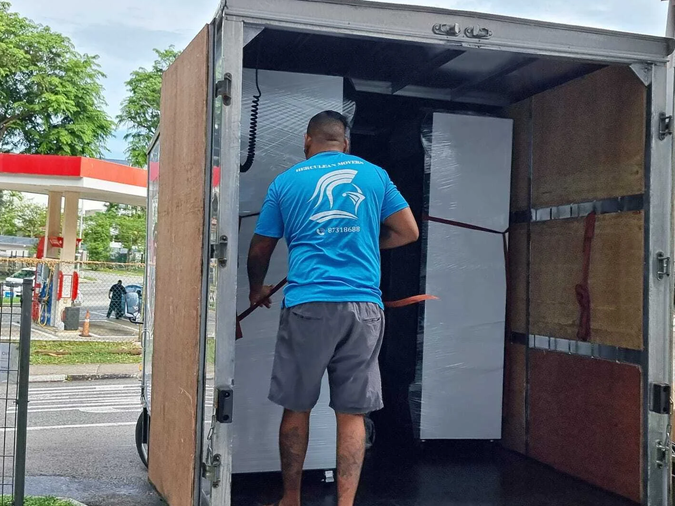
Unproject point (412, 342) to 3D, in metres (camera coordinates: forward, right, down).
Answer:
(5.20, 0.54, 0.65)

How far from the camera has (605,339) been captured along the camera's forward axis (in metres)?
4.09

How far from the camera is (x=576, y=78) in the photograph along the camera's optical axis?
453 cm

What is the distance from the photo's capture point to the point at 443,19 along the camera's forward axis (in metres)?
3.28

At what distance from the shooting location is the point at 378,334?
3.26m

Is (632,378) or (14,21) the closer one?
(632,378)

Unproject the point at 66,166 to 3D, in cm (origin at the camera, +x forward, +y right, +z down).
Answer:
(1607, -611, -196)

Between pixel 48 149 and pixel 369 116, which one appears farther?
pixel 48 149

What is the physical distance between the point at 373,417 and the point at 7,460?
300 cm

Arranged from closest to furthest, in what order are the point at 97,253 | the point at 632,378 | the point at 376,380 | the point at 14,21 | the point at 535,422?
1. the point at 376,380
2. the point at 632,378
3. the point at 535,422
4. the point at 14,21
5. the point at 97,253

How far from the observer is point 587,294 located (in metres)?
4.27

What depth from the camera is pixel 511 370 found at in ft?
16.9

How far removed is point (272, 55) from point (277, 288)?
1.72 m

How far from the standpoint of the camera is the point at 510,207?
521 cm

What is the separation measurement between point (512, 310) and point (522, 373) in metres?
0.45

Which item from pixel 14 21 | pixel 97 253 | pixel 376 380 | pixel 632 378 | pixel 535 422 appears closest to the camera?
pixel 376 380

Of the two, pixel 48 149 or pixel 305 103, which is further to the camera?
pixel 48 149

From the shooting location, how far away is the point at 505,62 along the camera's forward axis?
4536mm

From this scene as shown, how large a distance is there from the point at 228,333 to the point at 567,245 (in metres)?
2.47

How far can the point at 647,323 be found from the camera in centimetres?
367

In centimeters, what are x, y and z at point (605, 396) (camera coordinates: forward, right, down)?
(405, 149, 80)

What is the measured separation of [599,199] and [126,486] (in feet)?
12.4

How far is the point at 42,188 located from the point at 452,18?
1615cm
